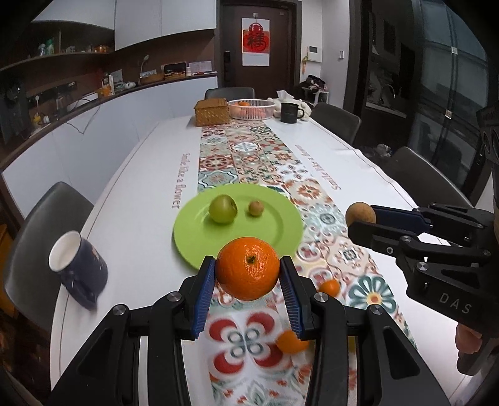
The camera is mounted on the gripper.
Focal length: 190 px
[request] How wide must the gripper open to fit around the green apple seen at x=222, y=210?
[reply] 2 inches
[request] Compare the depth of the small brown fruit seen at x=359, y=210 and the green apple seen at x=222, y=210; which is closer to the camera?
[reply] the small brown fruit
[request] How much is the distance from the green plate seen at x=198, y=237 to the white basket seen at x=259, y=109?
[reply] 30 inches
